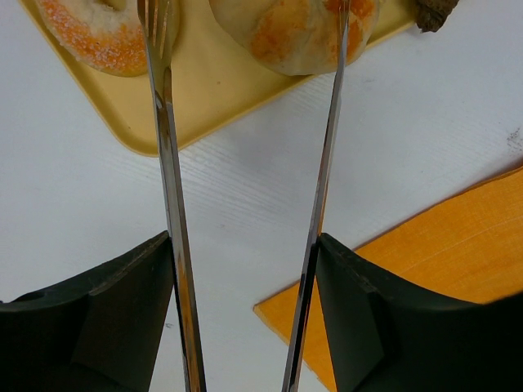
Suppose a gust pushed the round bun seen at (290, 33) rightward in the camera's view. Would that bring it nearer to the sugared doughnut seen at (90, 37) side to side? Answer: no
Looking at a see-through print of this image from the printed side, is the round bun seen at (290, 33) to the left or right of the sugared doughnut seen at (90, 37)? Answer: right
